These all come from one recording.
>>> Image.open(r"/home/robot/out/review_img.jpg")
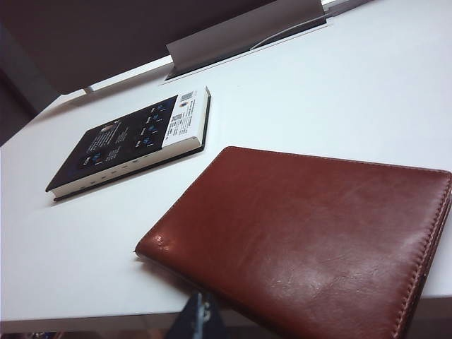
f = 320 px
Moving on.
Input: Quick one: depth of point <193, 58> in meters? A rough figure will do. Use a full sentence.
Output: Point <193, 58> appears at a camera distance of 0.79 m.
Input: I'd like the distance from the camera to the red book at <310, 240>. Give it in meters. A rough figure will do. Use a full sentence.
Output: Looking through the camera, the red book at <310, 240> is about 0.22 m away.
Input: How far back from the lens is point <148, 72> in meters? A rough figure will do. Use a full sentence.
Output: The depth of point <148, 72> is 0.87 m.
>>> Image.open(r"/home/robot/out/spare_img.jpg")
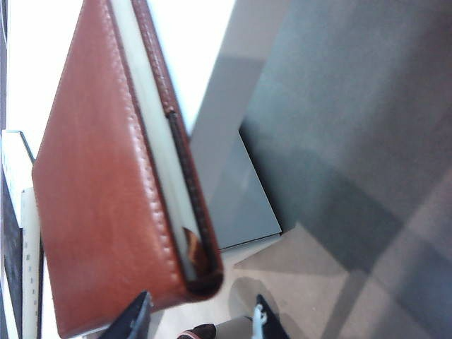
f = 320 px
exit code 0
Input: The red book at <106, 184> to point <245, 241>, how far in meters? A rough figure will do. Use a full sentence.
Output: The real-world distance between the red book at <106, 184> and point <245, 241> is approximately 0.87 m.
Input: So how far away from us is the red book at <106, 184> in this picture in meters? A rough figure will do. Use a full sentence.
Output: The camera is separated from the red book at <106, 184> by 0.14 m.
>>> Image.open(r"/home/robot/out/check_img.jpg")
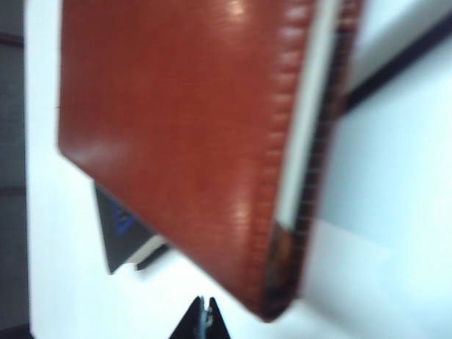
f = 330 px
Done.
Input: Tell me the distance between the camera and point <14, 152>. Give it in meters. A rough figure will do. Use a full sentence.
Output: From the lens, point <14, 152> is about 2.59 m away.
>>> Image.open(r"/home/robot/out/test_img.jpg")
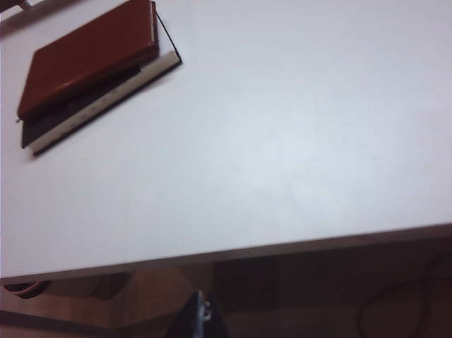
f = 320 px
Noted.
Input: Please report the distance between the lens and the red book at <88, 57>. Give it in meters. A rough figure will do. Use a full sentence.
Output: The image puts the red book at <88, 57> at a depth of 0.44 m.
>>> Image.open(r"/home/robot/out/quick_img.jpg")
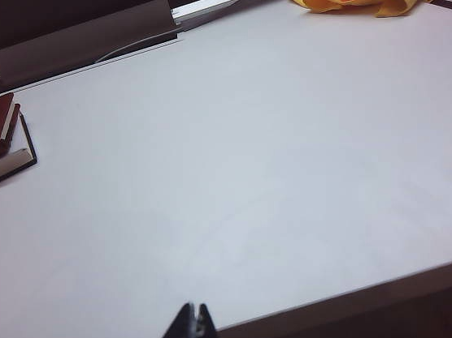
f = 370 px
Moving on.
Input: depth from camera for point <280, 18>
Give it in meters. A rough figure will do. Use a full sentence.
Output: Point <280, 18> lies at roughly 0.60 m from the camera.
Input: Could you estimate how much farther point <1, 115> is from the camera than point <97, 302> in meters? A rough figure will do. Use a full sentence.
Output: The extra depth of point <1, 115> over point <97, 302> is 0.20 m.
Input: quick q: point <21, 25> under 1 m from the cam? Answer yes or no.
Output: Yes.
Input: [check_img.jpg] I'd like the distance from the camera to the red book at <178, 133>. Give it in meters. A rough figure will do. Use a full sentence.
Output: The red book at <178, 133> sits 0.11 m from the camera.
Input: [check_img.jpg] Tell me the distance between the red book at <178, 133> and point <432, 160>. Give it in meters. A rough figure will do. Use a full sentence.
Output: The straight-line distance between the red book at <178, 133> and point <432, 160> is 0.07 m.
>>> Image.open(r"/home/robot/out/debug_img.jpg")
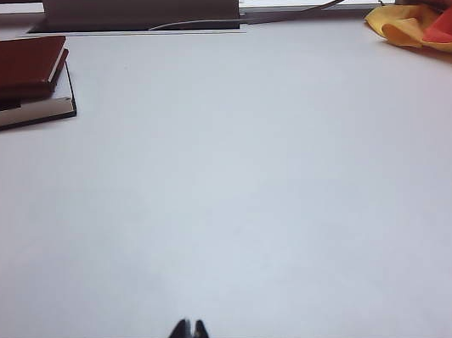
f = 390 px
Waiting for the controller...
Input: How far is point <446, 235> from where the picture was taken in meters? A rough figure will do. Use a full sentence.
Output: Point <446, 235> is at a depth of 0.27 m.
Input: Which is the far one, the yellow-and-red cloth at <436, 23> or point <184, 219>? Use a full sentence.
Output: In terms of distance to the camera, between the yellow-and-red cloth at <436, 23> and point <184, 219> the larger belongs to the yellow-and-red cloth at <436, 23>.
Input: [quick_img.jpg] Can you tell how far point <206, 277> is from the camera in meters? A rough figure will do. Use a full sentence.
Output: In camera coordinates, point <206, 277> has a depth of 0.25 m.
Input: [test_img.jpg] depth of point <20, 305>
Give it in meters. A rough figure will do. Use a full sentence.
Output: The depth of point <20, 305> is 1.34 m.
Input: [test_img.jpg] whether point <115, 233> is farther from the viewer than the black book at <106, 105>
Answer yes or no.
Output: No.
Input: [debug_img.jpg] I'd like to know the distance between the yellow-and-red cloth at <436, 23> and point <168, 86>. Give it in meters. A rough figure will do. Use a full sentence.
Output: The yellow-and-red cloth at <436, 23> and point <168, 86> sit about 0.40 m from each other.
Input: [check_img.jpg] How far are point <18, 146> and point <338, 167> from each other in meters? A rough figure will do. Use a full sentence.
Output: The segment joining point <18, 146> and point <338, 167> has a length of 2.99 m.
